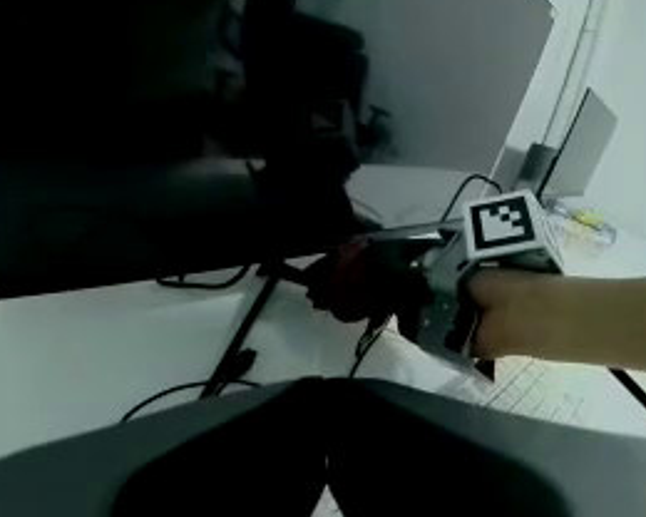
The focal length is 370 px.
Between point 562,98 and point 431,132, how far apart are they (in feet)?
5.041

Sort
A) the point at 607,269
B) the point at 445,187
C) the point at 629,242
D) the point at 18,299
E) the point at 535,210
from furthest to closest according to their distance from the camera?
1. the point at 629,242
2. the point at 607,269
3. the point at 445,187
4. the point at 18,299
5. the point at 535,210

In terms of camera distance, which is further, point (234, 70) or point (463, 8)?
point (463, 8)

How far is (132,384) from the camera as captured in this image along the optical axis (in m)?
0.309

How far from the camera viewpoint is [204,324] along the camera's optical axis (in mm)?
395

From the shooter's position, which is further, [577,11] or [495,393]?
[577,11]

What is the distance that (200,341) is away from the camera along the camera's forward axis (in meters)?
0.374

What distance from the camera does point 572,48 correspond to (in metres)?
1.303

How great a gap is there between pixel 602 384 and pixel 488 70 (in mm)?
491

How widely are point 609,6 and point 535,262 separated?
177.7 centimetres

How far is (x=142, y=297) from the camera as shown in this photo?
0.402m

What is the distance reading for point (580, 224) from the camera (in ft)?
3.184

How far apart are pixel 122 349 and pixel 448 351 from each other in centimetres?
29.4

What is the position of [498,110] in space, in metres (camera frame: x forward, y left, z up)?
(0.462, -0.244, 0.199)

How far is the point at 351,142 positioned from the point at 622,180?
75.90 inches

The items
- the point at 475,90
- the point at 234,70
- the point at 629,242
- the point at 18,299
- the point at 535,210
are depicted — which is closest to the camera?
the point at 234,70

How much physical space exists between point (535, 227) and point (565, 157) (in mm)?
963

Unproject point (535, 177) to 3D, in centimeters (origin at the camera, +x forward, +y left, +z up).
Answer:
(118.1, -74.2, 26.4)

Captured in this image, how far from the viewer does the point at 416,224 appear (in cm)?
49.4

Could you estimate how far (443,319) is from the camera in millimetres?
318

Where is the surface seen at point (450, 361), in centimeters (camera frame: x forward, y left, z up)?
(30.5, -10.6, -8.8)

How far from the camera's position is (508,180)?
1285 millimetres

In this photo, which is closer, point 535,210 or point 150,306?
point 535,210
